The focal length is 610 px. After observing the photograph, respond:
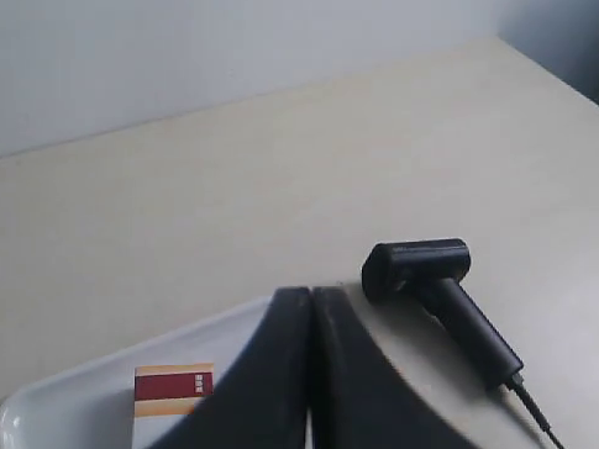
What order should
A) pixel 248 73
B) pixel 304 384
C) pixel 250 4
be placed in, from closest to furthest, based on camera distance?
pixel 304 384
pixel 250 4
pixel 248 73

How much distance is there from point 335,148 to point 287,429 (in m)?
0.705

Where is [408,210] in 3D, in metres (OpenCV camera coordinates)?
(0.127, -0.017, 0.710)

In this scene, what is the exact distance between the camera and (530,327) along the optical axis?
62.1 centimetres

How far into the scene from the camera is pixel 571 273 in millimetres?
682

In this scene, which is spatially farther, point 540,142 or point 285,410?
point 540,142

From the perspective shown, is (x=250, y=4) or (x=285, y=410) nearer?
(x=285, y=410)

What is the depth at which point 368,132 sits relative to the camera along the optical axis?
2.623 ft

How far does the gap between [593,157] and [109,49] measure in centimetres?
65.6

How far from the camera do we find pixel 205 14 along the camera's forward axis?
666 millimetres

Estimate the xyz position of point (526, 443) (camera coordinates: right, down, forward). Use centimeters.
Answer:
(19.2, 18.4, 53.5)

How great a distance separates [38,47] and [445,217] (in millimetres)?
472

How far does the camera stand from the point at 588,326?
63.4 cm

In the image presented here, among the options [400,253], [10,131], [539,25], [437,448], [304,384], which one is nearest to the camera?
[437,448]

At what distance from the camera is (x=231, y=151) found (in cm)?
72.9

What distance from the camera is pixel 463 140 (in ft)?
2.705

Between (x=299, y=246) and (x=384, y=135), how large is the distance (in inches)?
9.54

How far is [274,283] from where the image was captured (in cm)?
60.7

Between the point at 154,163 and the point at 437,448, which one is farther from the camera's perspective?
the point at 154,163

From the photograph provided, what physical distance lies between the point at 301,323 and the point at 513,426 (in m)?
0.505

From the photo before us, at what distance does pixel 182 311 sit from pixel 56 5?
0.311 metres

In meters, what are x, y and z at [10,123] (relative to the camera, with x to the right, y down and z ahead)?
(-0.301, -0.105, 0.637)

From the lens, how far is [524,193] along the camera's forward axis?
76.6 centimetres
